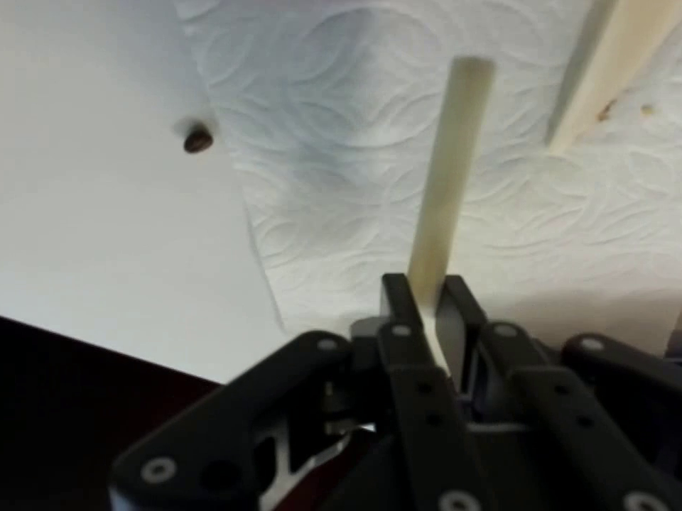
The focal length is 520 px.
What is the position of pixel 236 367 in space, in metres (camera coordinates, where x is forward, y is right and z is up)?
(0.312, -0.063, -0.067)

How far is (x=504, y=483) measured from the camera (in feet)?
0.28

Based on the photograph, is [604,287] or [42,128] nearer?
[42,128]

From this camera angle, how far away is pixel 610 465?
77 millimetres

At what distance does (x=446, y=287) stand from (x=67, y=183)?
139mm

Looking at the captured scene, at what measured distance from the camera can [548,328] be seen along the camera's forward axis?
0.26 metres

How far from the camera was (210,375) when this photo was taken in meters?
0.32

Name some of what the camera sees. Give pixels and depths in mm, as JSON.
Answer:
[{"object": "paper towel", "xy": [329, 205], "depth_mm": 191}, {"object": "spoon", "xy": [451, 177], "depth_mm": 158}]

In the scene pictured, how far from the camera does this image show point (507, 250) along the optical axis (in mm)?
208

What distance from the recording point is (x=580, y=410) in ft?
0.31

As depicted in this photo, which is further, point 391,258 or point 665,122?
point 391,258

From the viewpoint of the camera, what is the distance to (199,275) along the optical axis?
23.2 centimetres

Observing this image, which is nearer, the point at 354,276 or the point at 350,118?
the point at 350,118

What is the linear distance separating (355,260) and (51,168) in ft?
0.39

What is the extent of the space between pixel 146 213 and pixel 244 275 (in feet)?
0.17

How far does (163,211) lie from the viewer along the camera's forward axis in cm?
19.8

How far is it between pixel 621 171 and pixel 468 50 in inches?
2.79

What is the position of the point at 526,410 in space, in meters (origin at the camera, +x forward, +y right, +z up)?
(0.098, 0.034, -0.029)
